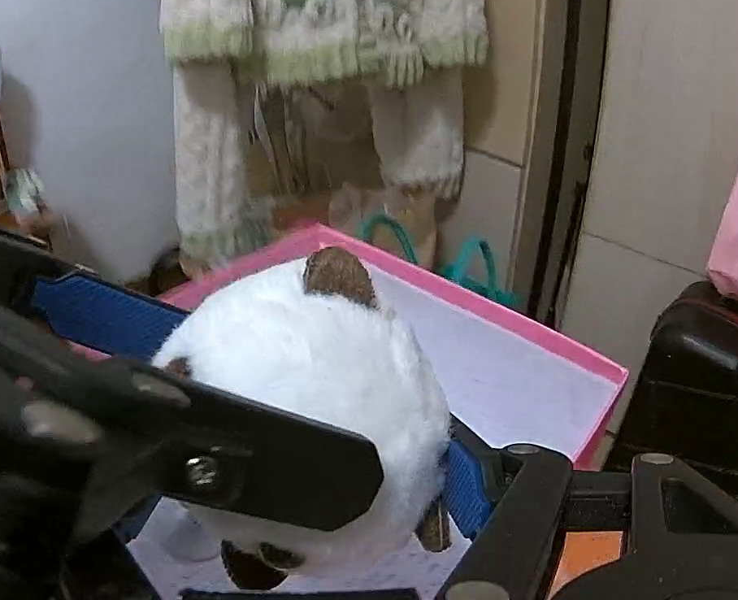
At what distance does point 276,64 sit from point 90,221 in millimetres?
806

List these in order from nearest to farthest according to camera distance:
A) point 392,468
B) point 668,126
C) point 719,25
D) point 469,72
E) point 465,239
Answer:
point 392,468 < point 719,25 < point 668,126 < point 469,72 < point 465,239

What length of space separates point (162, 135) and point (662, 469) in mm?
1519

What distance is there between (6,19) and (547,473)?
1379 millimetres

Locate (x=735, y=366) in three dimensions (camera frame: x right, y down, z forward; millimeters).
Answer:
(482, 87, 683)

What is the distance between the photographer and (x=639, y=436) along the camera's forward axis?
805 mm

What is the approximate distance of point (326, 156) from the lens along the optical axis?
1.41 m

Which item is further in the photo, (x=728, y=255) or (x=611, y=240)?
(x=611, y=240)

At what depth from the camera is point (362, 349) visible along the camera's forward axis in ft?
0.37

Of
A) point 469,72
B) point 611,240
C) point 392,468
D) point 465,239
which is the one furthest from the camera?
point 465,239

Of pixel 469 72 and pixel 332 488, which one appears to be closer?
pixel 332 488

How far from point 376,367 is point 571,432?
0.716ft

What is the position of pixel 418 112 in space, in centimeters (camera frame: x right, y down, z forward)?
(10.1, -35.9, 112.7)

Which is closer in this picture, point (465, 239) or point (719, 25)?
point (719, 25)

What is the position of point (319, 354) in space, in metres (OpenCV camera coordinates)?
(-0.009, 0.010, 0.108)

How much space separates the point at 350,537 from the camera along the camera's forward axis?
0.11m

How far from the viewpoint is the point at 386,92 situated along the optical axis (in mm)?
1108

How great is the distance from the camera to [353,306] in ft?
0.39

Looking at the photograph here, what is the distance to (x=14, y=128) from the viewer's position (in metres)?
1.15

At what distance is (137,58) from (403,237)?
78.7 centimetres

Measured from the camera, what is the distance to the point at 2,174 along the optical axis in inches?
38.55

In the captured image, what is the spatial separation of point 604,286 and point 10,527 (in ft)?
3.46

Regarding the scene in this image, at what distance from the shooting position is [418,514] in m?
0.11
